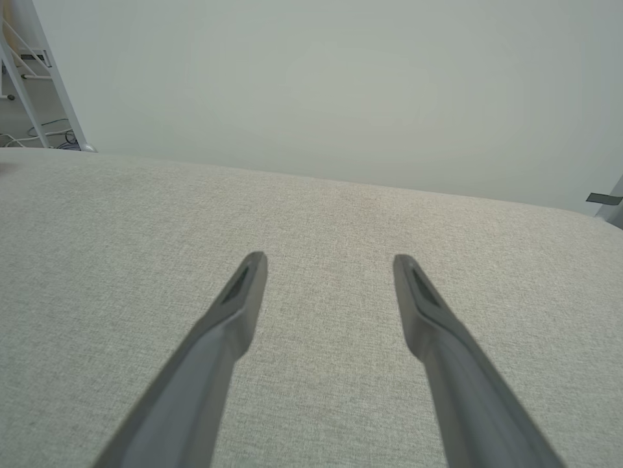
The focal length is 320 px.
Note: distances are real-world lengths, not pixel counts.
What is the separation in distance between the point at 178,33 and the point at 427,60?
44.9cm

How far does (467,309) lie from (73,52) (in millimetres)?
851

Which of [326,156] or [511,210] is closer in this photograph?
[511,210]

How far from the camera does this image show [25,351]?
225 millimetres

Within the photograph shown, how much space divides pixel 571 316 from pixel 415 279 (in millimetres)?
274

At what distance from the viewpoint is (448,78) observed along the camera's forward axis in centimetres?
53.3

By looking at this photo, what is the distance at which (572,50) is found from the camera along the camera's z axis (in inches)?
18.46

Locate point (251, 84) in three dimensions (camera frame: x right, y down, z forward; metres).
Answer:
(-0.115, -0.288, 0.610)

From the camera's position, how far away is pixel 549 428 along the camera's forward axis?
20.0 centimetres

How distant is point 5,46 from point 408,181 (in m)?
1.492

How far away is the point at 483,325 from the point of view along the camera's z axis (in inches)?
10.10

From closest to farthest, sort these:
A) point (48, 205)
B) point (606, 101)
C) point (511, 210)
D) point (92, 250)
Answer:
point (92, 250), point (48, 205), point (511, 210), point (606, 101)

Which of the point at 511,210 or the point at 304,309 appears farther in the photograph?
the point at 511,210

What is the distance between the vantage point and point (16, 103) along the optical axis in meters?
1.813

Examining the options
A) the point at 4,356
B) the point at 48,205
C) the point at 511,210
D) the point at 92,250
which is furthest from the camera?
the point at 511,210

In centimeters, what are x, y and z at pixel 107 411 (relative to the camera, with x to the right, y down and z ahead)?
(-12.8, 11.1, 19.8)

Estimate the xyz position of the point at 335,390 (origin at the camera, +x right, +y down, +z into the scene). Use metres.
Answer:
(0.016, 0.105, 0.211)

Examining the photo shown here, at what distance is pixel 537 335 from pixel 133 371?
1.011 ft

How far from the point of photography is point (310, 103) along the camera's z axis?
1.997 ft

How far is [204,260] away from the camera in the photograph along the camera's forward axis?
0.297 m

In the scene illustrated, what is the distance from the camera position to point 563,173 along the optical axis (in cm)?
59.1

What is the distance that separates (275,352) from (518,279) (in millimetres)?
241
